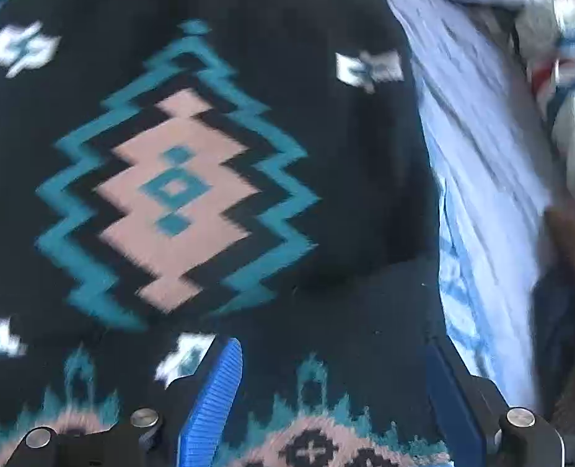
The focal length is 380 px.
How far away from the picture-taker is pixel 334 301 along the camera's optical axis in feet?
0.877

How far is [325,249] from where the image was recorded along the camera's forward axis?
283mm

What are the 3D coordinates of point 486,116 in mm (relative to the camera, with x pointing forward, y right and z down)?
(399, 237, -144)

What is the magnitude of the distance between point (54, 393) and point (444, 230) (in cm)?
33.6

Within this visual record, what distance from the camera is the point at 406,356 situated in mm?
262

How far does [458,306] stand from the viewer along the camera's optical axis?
302mm

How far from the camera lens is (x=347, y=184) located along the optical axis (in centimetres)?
30.3

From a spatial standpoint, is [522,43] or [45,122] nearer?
[45,122]

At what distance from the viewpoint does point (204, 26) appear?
1.004 feet

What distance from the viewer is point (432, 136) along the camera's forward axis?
0.358m

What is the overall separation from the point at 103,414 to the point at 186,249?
0.126 meters

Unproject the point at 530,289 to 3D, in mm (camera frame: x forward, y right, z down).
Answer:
(335, 251, 59)

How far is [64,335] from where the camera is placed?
21.7 centimetres

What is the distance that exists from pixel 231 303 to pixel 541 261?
0.330 metres

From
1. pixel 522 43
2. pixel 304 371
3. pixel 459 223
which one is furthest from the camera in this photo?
pixel 522 43

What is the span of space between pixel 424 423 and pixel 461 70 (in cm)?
40.6

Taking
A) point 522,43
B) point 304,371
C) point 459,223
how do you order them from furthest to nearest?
point 522,43 > point 459,223 > point 304,371

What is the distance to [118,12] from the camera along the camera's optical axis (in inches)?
11.31

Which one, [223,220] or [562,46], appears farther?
[562,46]

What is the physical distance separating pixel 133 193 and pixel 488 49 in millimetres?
508

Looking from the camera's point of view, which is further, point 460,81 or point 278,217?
point 460,81

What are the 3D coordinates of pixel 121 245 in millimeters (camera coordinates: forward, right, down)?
(248, -116, 8)

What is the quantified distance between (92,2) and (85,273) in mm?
255
